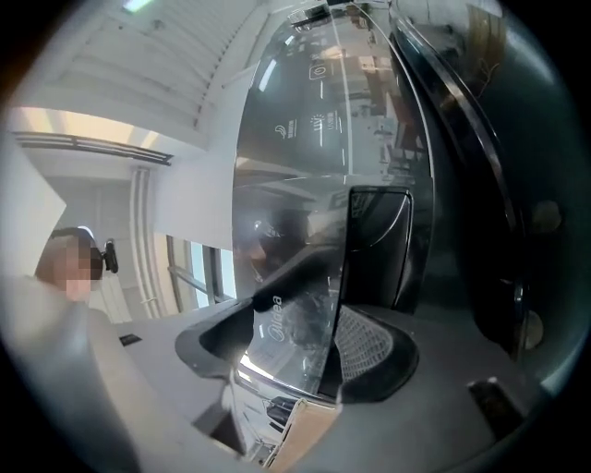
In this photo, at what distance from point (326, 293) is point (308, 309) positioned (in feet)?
0.064

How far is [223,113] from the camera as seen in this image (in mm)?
1330

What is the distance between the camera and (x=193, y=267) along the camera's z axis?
2.241 meters

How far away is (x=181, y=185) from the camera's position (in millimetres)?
1702

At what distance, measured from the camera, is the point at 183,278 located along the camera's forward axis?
2.327 meters

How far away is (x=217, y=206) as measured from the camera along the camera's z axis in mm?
1389

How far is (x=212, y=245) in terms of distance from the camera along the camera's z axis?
146.6cm

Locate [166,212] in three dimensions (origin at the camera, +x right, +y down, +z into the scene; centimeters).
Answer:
(-231.5, -37.5, 197.3)

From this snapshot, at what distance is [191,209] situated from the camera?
160.0 cm

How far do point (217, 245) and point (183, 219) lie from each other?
2.889 feet

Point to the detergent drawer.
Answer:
[295, 323]

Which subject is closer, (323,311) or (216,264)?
(323,311)

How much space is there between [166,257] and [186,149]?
2743 millimetres

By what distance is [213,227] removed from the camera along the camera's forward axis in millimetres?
1436

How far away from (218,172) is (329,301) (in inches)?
67.00

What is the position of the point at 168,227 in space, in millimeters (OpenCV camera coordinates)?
(-2242, -90, 1968)
